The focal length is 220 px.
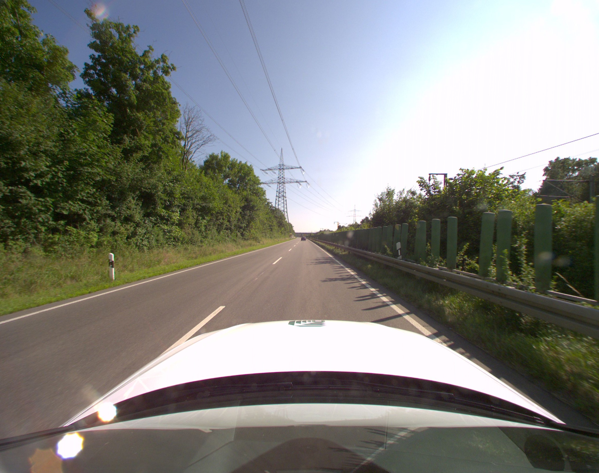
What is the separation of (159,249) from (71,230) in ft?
17.2

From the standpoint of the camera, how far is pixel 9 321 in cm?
421

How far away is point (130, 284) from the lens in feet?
24.9

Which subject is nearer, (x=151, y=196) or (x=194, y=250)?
(x=151, y=196)

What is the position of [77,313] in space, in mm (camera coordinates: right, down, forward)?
(-4666, 1591, 4613)

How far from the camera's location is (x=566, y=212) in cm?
3195

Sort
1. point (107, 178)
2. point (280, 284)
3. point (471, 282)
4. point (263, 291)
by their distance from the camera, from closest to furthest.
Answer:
point (471, 282), point (263, 291), point (280, 284), point (107, 178)

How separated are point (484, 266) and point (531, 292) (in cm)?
130

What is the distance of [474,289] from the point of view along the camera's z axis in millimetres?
3982

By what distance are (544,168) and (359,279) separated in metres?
49.5

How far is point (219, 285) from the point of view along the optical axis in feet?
23.5

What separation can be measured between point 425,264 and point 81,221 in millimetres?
14666

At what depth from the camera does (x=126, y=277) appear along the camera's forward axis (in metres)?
8.53

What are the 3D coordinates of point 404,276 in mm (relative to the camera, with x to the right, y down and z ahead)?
(3355, 1351, 7497)

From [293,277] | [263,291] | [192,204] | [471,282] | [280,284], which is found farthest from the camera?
[192,204]

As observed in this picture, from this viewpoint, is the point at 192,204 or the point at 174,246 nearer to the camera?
the point at 174,246

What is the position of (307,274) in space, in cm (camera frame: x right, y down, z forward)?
(13, 156, 905)

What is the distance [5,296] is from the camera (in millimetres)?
6102

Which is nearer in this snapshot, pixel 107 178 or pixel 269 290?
pixel 269 290

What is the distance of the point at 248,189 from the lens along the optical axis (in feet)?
114

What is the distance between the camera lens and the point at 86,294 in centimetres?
625

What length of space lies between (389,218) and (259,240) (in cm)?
3068

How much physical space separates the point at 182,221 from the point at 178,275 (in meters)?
9.83
